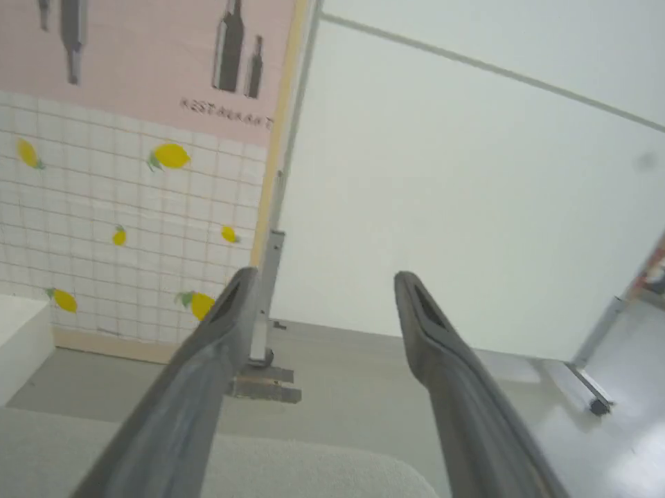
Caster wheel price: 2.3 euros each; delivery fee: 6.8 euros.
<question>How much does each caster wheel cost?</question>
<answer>Each caster wheel costs 2.3 euros.</answer>
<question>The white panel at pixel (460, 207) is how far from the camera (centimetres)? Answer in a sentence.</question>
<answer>Measured from the camera, the white panel at pixel (460, 207) is 96 centimeters away.</answer>
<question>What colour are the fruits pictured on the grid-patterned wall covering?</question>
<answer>The fruits pictured on it are yellow.</answer>
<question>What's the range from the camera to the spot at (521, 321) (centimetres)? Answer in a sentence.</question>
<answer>The distance from the camera to the spot at (521, 321) is 115 centimeters.</answer>
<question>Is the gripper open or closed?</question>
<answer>It is open.</answer>
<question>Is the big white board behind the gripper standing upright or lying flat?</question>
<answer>The big white board is standing upright.</answer>
